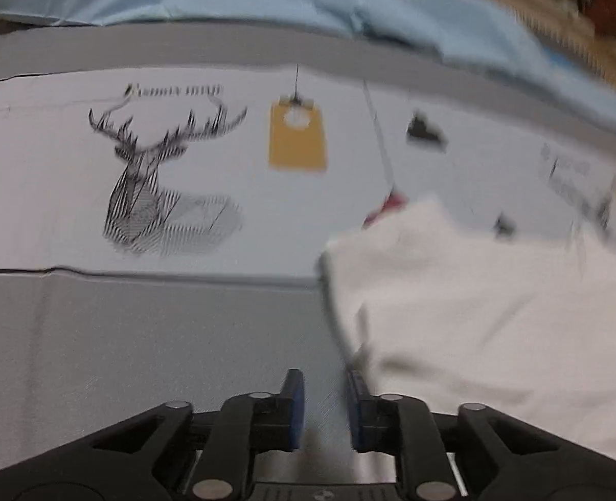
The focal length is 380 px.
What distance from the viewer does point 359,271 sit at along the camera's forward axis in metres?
0.301

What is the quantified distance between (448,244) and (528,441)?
279 mm

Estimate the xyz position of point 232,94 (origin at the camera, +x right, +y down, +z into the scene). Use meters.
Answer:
(-0.092, -0.188, 0.427)

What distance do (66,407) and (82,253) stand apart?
12.7cm

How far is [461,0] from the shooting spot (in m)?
0.577

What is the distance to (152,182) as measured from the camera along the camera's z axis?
333mm

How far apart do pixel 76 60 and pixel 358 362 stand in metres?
0.549

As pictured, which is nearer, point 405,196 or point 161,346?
point 161,346

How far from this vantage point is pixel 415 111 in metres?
0.487

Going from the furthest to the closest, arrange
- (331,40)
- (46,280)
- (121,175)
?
(331,40) → (121,175) → (46,280)

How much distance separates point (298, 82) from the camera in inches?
18.35

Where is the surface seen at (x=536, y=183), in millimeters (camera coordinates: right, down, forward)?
(318, -102, 463)

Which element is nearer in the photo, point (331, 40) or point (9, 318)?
point (9, 318)

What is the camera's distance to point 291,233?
0.330m

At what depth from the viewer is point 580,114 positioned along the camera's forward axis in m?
0.682

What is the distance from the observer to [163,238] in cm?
30.4

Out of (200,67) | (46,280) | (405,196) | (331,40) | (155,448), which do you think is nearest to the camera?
(155,448)

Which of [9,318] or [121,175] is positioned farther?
[121,175]

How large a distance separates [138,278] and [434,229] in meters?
0.259

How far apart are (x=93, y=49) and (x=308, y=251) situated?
18.57 inches

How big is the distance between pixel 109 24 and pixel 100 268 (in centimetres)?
49.6

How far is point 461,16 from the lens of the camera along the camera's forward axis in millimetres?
592

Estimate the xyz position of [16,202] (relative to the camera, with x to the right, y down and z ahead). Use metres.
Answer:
(-0.286, -0.054, 0.292)
